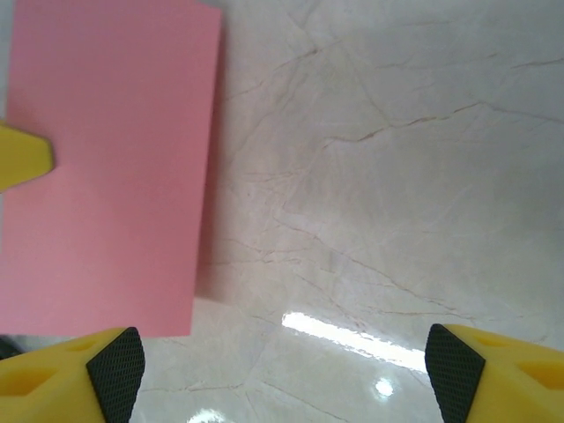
Q: Measure the spot at (434, 93) to the paper at pixel (110, 167), straight line. Write numbers in words.
A: Sixteen centimetres.
Q: Check: the spot at (434, 93) nearer than 6 centimetres to camera?
A: No.
Q: Depth-wise, which is further back, the spot at (211, 375) or the spot at (160, 284)?
A: The spot at (211, 375).
Q: the spot at (278, 330) or the spot at (464, 144) nearer to camera
A: The spot at (464, 144).
